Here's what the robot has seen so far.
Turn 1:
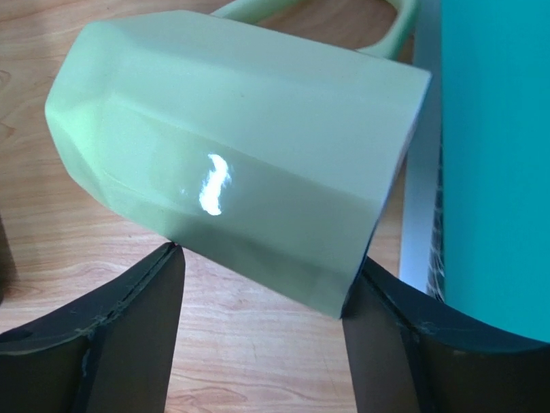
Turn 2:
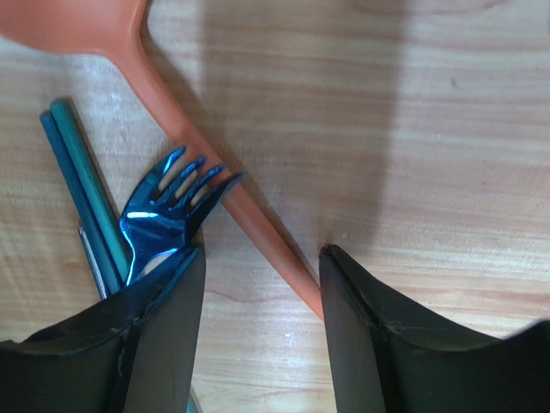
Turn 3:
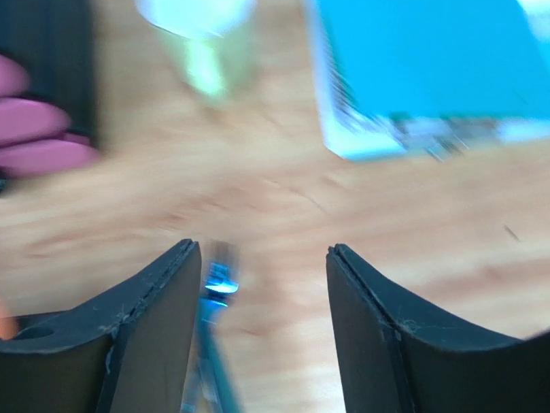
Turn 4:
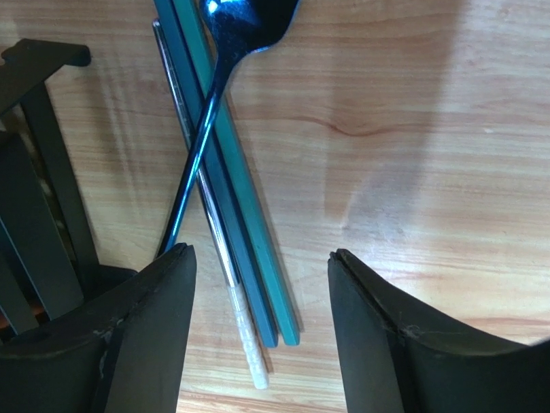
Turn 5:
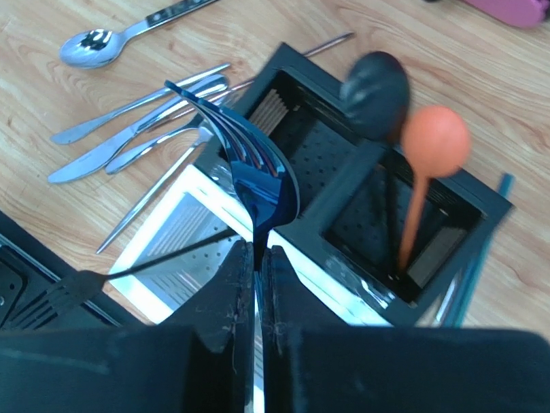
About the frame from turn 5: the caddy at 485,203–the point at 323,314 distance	231mm
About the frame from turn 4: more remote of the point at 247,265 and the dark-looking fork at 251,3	the point at 247,265
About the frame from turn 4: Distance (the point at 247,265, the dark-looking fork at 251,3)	97mm
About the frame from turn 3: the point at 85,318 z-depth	83mm
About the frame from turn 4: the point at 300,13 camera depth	112mm
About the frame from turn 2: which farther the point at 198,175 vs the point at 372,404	the point at 198,175
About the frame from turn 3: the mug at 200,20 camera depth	332mm
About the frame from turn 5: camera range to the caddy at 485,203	281mm
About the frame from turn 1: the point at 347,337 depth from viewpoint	133mm
